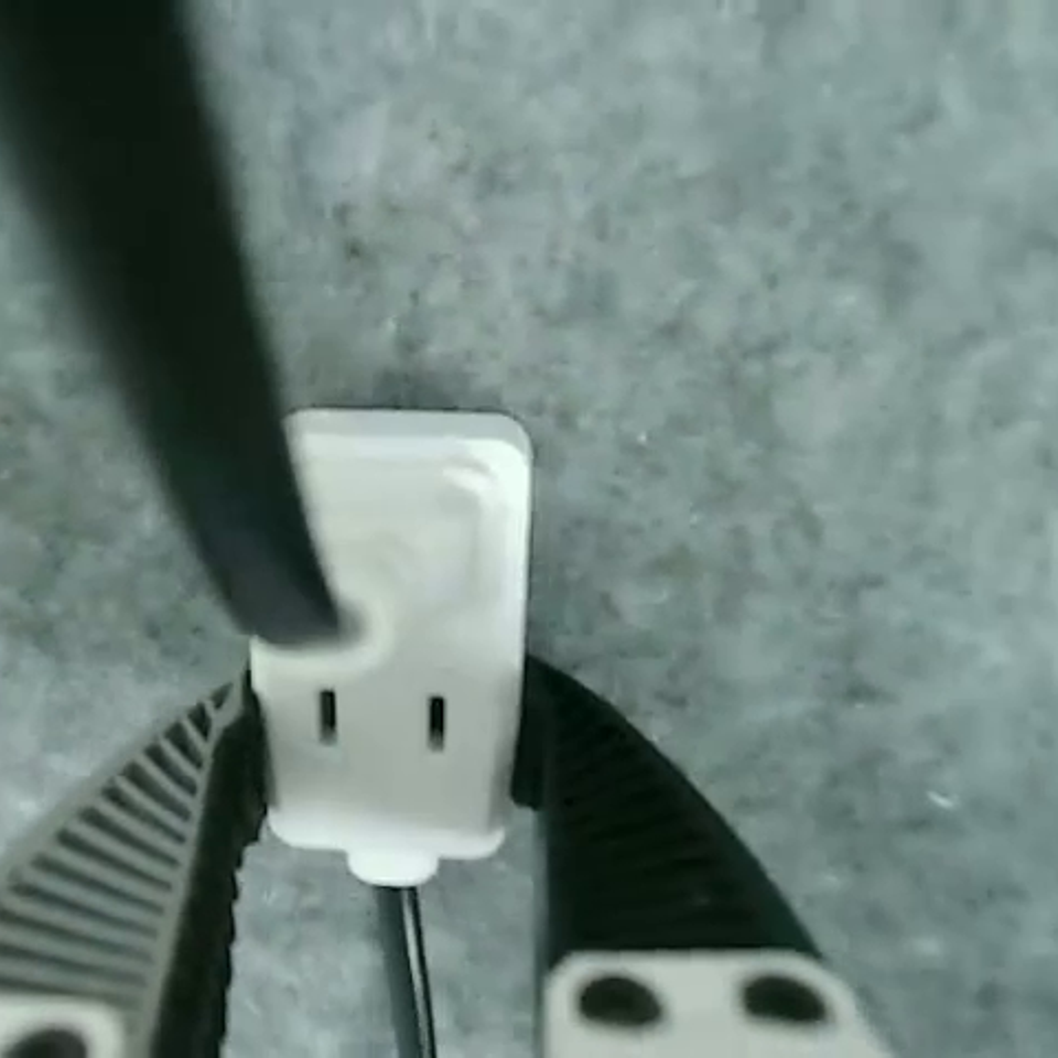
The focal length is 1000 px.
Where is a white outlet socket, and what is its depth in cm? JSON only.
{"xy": [391, 574], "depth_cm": 10.7}
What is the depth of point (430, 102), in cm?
10.0
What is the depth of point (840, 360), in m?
0.107
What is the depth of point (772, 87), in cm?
9.7
